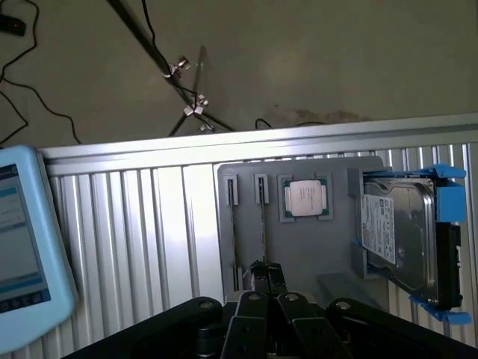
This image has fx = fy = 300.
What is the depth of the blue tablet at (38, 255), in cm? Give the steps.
Physical size ≈ 21.1 cm
Edges: (38, 152), (38, 336)
Size in the image = 336 − 152 = 184 px
Distance = focal length × physical size / size in the image = 300 × 21.1 / 184 = 34.4 cm
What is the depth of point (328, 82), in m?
1.22
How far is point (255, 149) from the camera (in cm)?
37.1
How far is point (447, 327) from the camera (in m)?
0.37
